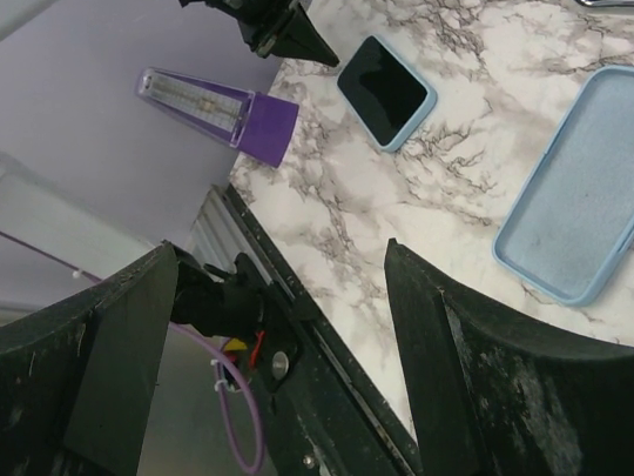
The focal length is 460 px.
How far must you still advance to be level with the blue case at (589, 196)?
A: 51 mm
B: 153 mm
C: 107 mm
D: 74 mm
C

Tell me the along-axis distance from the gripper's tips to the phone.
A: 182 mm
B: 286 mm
B

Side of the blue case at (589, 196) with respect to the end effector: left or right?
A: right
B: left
A

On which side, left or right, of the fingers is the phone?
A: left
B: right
B

